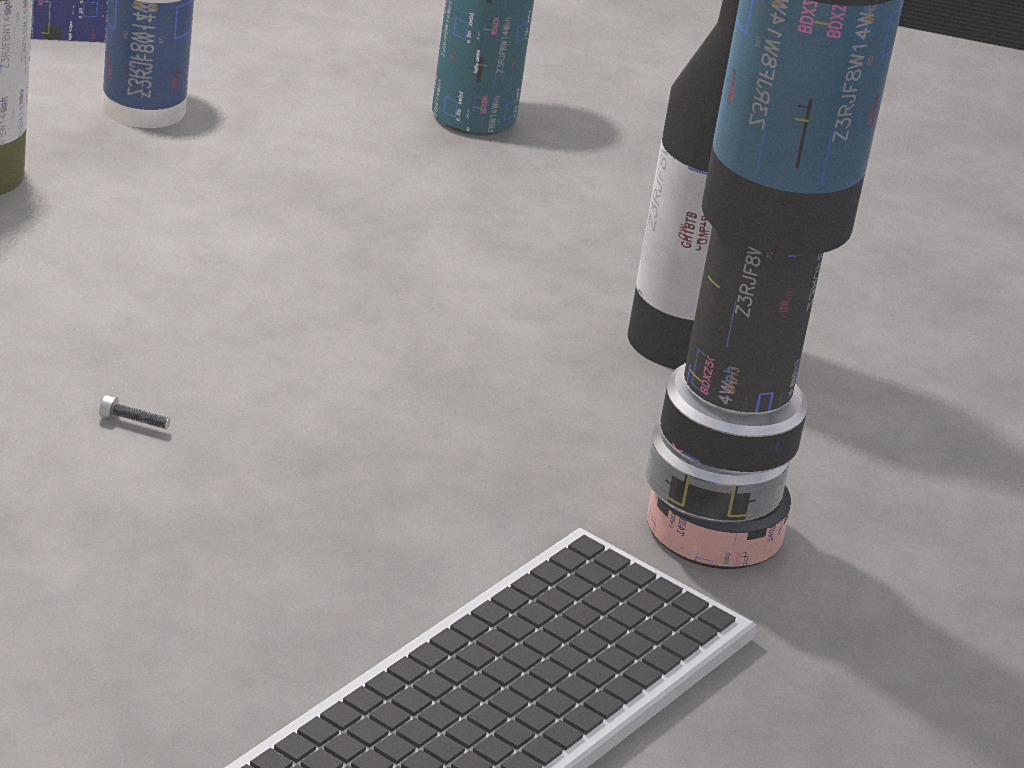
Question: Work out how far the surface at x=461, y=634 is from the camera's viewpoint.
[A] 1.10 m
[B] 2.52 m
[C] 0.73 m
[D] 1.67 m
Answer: D

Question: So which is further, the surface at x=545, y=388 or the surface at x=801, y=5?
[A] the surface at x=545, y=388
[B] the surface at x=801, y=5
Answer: A

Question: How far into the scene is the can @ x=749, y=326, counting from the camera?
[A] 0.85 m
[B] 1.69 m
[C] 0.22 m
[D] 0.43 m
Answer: B

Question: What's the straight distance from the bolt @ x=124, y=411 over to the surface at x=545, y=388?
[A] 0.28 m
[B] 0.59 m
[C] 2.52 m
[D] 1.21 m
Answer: A

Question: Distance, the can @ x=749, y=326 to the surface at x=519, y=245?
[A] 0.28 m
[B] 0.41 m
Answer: B

